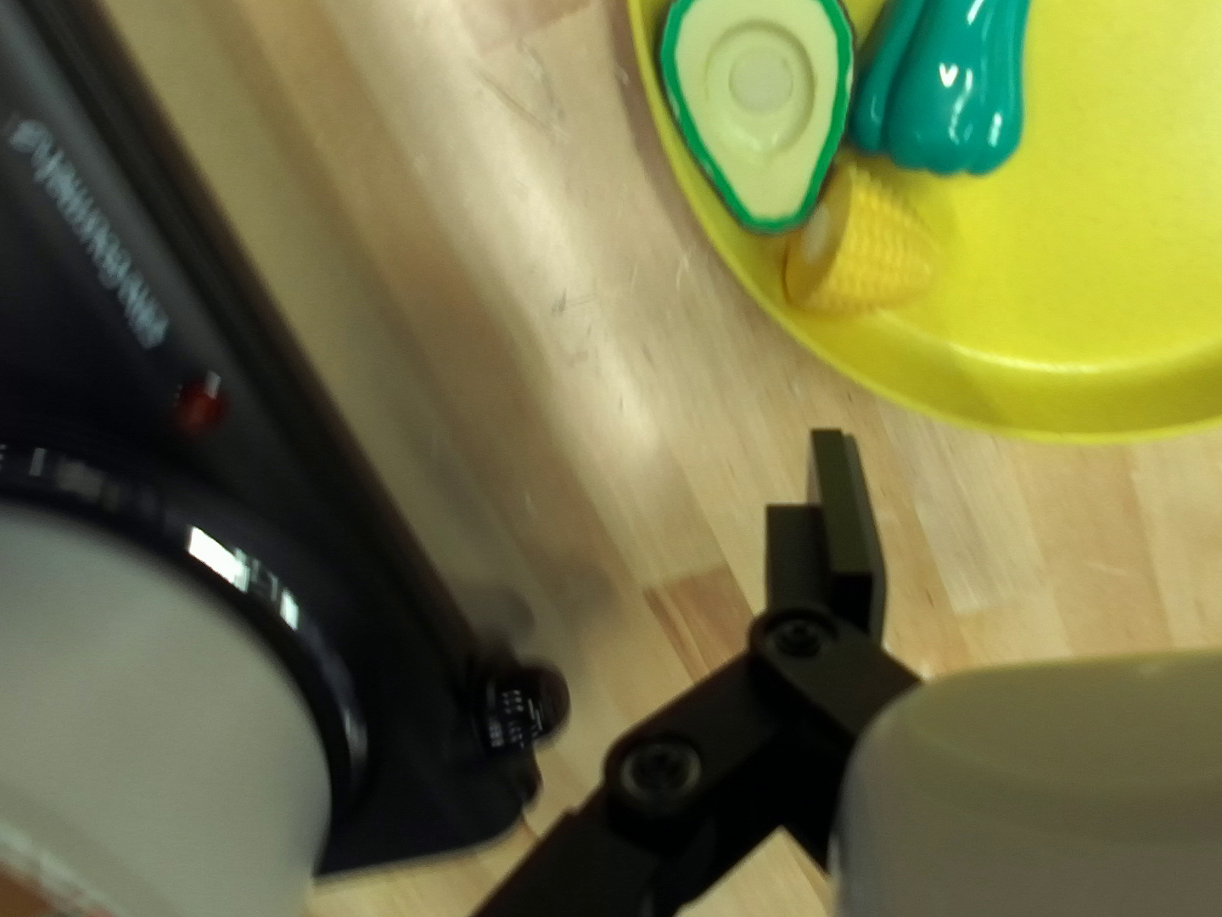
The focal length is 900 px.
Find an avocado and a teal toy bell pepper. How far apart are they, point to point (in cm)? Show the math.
Avocado: at (753, 52), depth ≈ 22.3 cm
Teal toy bell pepper: at (940, 81), depth ≈ 22.0 cm
Difference across the image ≈ 4.6 cm
Depth difference = 22.3 - 22.0 = 0.3 cm
Distance = √(difference across the image² + depth difference²) = √(4.6² + 0.3²) = 4.6 cm
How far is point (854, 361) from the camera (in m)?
0.261
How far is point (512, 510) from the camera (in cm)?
32.2
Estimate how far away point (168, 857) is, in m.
0.190
